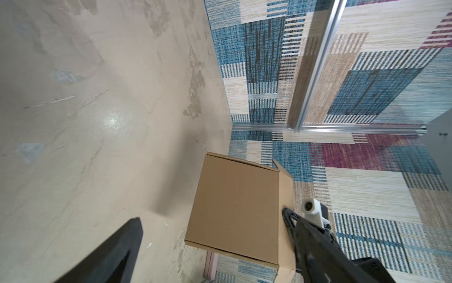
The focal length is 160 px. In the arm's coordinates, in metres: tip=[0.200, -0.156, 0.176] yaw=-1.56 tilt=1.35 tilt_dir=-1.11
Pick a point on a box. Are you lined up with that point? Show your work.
Box: at (245, 191)
Where the gripper would land if lowered straight down: (34, 199)
Offset right in the picture ≈ 0.197 m
Offset up in the picture ≈ -0.046 m, ignoring height (the point only appears above the landing spot because of the viewpoint)
Picture right, in the arm's axes = (cos(yaw), sin(yaw)) = (cos(-1.56), sin(-1.56)) = (0.011, -1.000)
Picture up, in the arm's axes = (-sin(yaw), cos(yaw)) = (1.000, 0.011)
Move = offset right · picture right + offset up · picture up = 0.197 · (0.011, -1.000) + (-0.046) · (1.000, 0.011) = (-0.044, -0.198) m
New position = tip + move = (0.200, -0.156) + (-0.044, -0.198) = (0.156, -0.354) m
Length of the move = √((-0.044)² + (-0.198)²) = 0.203 m
Lined up (within 0.02 m)? 0.203 ≥ 0.02, so no
